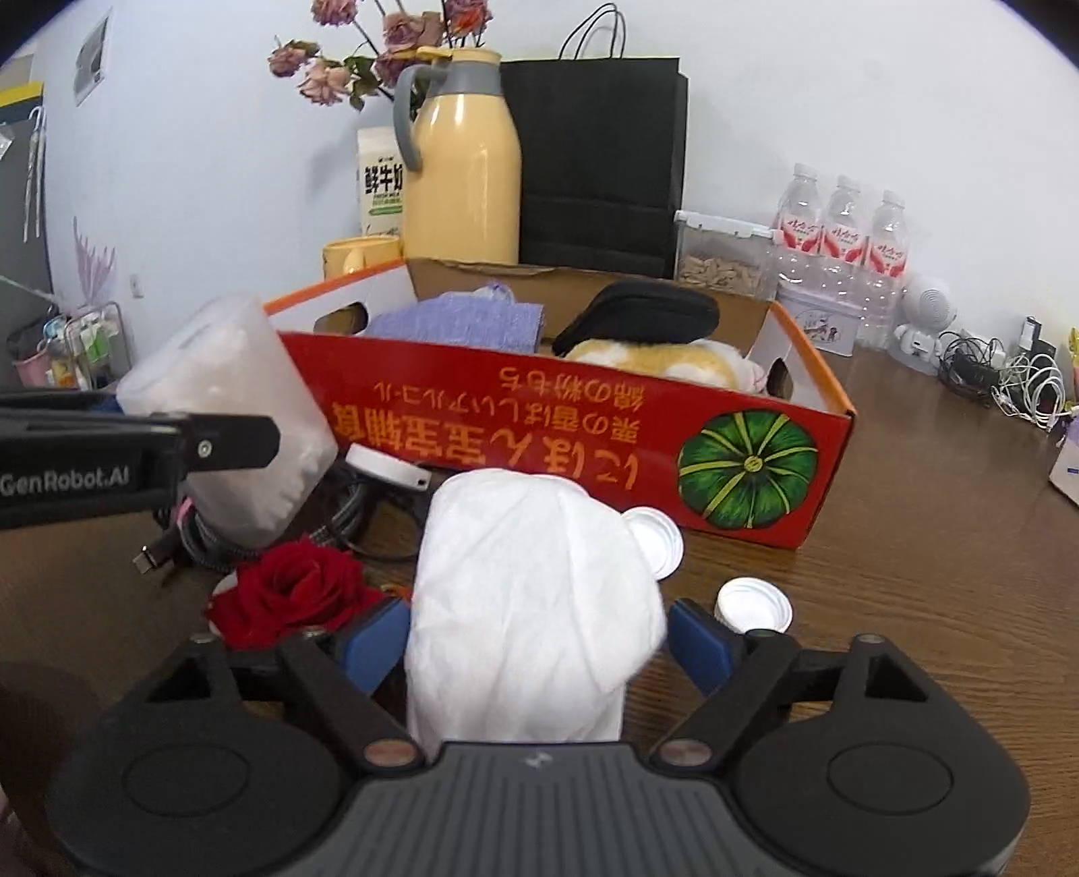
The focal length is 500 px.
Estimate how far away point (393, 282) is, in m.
0.402
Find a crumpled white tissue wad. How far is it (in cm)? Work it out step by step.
Location: (533, 608)
Edges: (411, 601), (661, 645)
Size in the image = sqrt((661 - 411)^2 + (645 - 601)^2) = 254 px
Actual size ≈ 6.4 cm
Distance from the camera = focal length * actual size / size in the image = 500 * 6.4 / 254 = 12.6 cm
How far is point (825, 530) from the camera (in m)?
0.229
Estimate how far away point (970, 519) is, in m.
0.242
